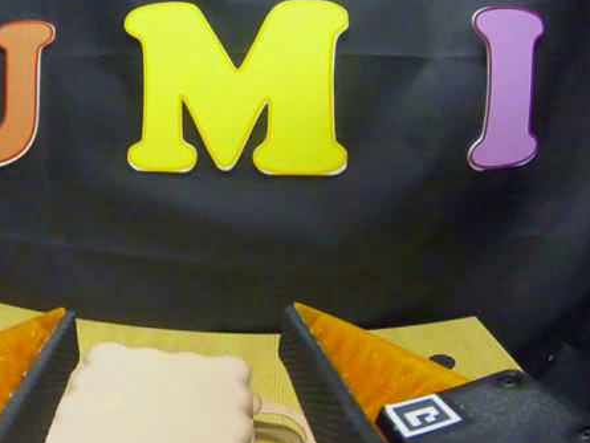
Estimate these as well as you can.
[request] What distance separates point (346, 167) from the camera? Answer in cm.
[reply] 65.1 cm.
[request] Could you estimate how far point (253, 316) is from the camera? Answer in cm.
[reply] 74.3 cm.
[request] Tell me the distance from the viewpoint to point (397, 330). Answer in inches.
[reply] 29.7 in.
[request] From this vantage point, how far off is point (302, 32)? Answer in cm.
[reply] 57.3 cm.
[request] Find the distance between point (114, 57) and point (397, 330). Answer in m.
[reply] 0.721 m.
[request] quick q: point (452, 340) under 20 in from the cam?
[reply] No.
